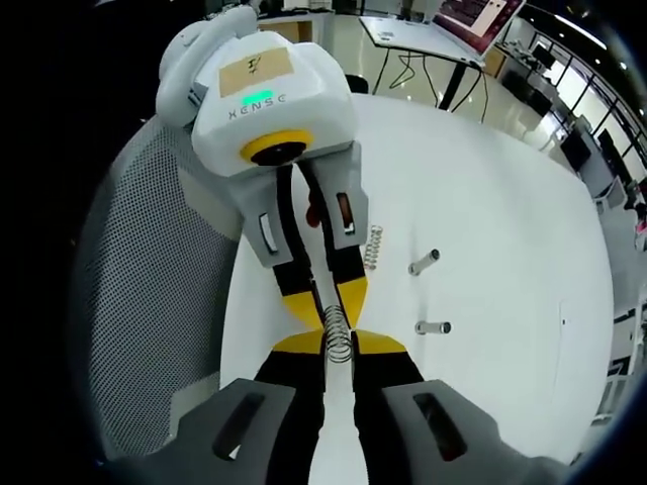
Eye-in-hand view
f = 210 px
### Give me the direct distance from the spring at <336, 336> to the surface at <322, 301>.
around 11.5 centimeters

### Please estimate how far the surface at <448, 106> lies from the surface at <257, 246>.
around 82.9 centimeters

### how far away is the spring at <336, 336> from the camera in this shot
around 11.9 centimeters

